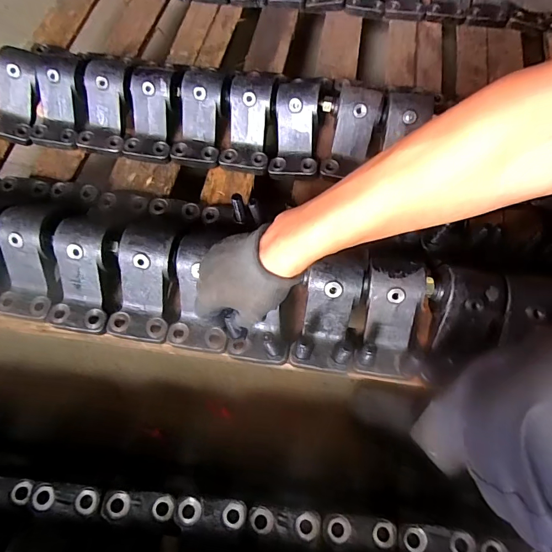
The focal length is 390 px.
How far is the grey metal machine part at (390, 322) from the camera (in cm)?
50.9
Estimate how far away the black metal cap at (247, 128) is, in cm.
64.7
